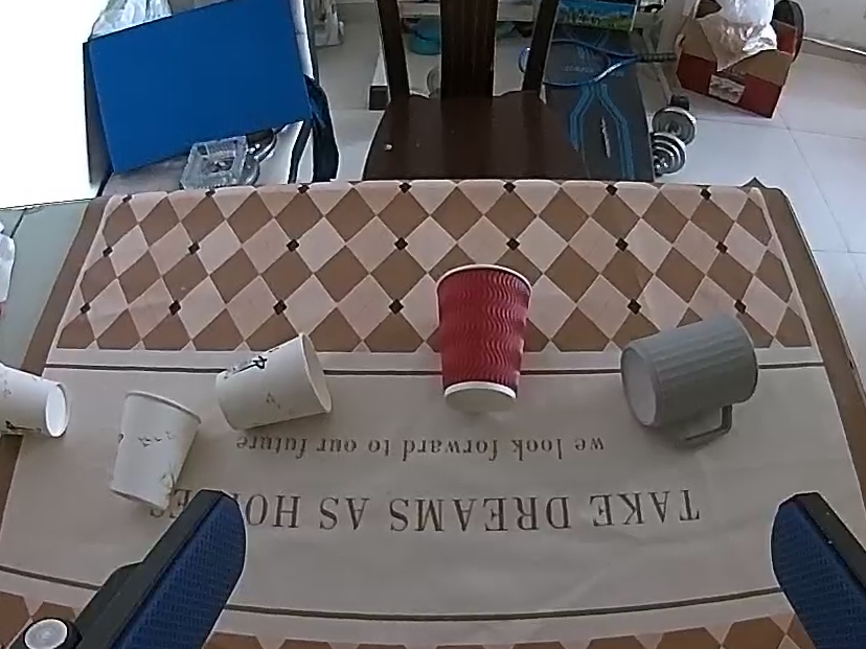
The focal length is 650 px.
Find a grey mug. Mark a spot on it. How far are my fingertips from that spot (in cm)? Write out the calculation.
Where the fingertips would meet: pixel (511, 491), depth ~ 12.9 cm
Grey mug: pixel (682, 379), depth ~ 53.6 cm
Forward = object depth - fingertip depth = 53.6 - 12.9 = 40.7 cm
Right of the fingertips ~ 14.9 cm
Down from the fingertips ~ 2.0 cm
Total distance = sqrt(forward**2 + right**2 + down**2) = sqrt(40.7**2 + 14.9**2 + 2.0**2) = 43.4 cm
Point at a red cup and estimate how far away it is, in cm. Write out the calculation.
Pixel: (479, 299)
Opposite edges: (483, 265), (483, 412)
Span in pixels = 412 - 265 = 147 px
Physical span ~ 13.0 cm
Distance = focal length * physical span / span in pixels = 650 * 13.0 / 147 = 57.5 cm
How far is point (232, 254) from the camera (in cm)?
68.4
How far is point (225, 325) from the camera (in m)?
0.63
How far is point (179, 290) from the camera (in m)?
0.65
